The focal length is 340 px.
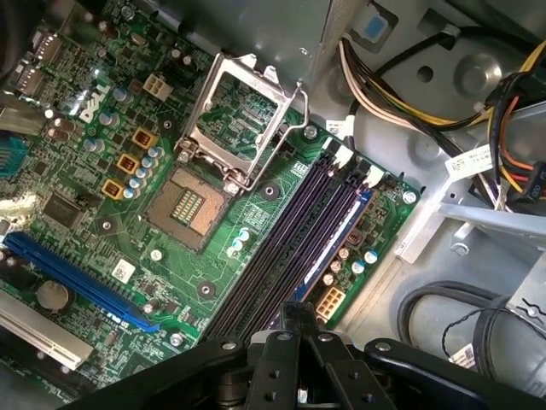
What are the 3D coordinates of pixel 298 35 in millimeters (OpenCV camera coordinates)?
(9, -65, 127)

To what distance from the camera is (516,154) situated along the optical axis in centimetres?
19.1

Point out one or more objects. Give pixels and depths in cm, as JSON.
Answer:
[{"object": "dark bluish strip", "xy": [338, 244], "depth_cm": 17.6}, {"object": "white latches", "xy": [374, 176], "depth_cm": 18.9}]

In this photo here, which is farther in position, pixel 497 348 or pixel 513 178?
pixel 497 348

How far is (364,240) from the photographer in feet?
0.690

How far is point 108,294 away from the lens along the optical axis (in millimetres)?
211

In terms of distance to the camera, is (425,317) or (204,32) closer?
(204,32)

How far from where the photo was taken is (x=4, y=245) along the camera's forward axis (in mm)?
209

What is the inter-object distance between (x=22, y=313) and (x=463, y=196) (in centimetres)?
28.8

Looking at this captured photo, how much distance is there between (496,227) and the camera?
0.156 meters

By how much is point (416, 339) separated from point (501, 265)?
0.245 feet

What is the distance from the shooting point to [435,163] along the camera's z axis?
21.5 centimetres

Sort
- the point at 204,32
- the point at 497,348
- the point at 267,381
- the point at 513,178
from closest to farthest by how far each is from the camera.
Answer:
the point at 267,381 < the point at 513,178 < the point at 204,32 < the point at 497,348

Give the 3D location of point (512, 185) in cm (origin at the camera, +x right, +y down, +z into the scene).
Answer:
(13.0, -1.2, 18.2)

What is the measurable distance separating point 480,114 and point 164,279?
0.211m

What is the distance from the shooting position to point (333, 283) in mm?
204

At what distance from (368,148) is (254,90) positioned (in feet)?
0.262

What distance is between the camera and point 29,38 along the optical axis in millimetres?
159
